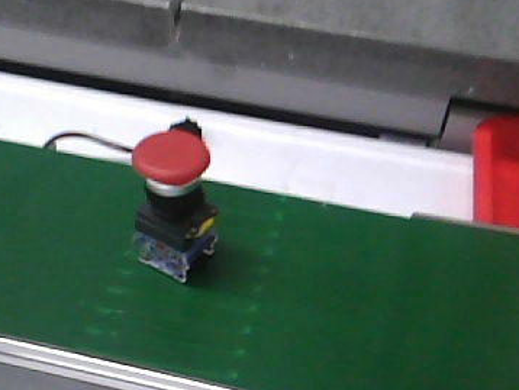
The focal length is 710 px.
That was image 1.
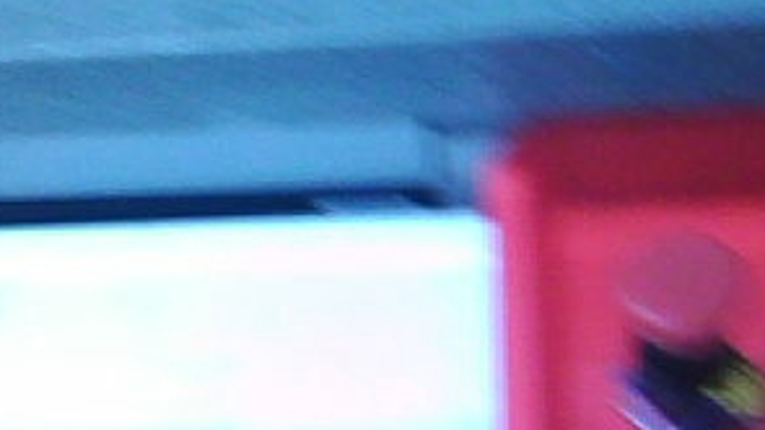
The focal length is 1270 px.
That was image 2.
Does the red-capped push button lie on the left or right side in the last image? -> right
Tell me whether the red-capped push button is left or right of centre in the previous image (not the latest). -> left
